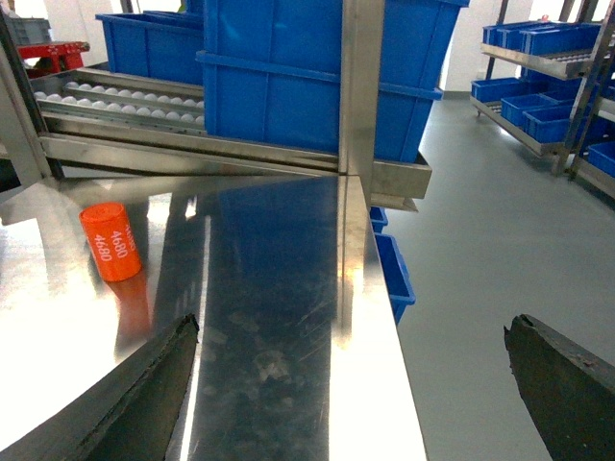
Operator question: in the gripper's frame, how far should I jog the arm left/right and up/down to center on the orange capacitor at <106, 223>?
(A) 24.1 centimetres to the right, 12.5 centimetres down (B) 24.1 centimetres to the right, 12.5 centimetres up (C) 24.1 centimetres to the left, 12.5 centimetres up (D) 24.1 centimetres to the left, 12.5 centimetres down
D
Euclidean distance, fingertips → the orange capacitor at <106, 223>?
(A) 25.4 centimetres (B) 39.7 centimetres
B
